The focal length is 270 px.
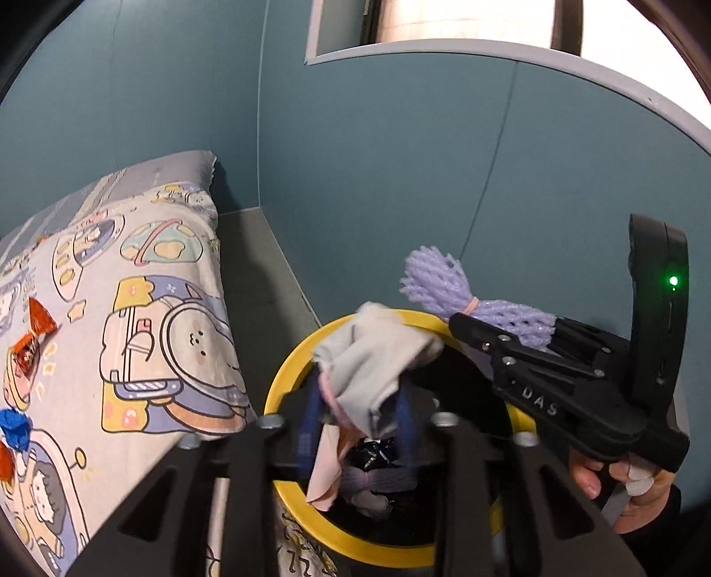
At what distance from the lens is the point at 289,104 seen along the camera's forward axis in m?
0.758

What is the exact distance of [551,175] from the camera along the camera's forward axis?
194 mm

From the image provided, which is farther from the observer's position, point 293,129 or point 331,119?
point 293,129

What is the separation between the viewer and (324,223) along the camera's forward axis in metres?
0.744

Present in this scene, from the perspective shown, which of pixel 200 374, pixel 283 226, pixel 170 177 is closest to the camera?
pixel 200 374

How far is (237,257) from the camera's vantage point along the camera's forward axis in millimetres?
1241

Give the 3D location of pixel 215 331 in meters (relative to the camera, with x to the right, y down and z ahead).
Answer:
(-0.204, 0.043, 0.359)

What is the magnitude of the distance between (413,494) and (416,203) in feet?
1.462

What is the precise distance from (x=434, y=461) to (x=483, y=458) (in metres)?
0.015

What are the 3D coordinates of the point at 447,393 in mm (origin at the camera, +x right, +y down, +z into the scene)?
(122, 122, 334)

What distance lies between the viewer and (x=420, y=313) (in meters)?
0.318

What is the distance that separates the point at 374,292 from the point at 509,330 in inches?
16.72

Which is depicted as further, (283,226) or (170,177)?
(283,226)

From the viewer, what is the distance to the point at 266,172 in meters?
1.268

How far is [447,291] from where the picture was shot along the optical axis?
186 mm

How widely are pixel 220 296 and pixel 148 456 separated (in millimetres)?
303

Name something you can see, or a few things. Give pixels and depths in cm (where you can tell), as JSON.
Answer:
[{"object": "cartoon-printed bedspread", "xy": [156, 333], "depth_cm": 27.2}, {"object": "blue-green wall", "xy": [400, 156], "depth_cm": 38.5}, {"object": "orange foil wrapper", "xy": [33, 333]}, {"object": "crumpled blue wrapper", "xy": [16, 428]}]

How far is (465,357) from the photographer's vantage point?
1.000 feet
